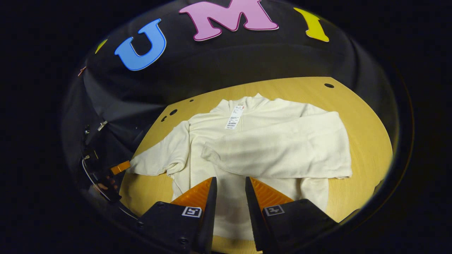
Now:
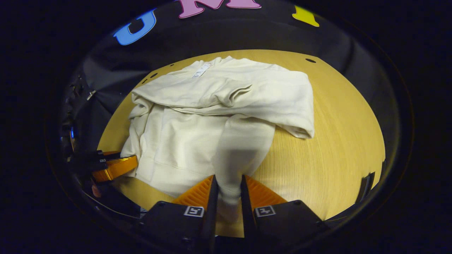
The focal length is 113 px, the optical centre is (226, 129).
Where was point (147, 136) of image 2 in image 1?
hidden
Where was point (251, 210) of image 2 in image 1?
on the gripper
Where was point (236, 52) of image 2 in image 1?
[258, 84]
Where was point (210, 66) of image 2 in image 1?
[244, 110]
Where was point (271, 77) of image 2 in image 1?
[315, 125]
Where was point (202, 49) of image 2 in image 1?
[223, 83]
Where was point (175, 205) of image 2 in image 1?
on the gripper
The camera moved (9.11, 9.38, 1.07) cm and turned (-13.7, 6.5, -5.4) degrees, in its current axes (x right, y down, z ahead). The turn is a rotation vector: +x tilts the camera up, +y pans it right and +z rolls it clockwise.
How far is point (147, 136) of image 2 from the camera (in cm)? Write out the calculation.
Match in image 1: hidden, so can't triangulate
Depth ≈ 20.8 cm
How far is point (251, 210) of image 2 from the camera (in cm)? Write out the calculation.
Match in image 1: it moves with the camera, so can't triangulate
Depth ≈ 6.6 cm
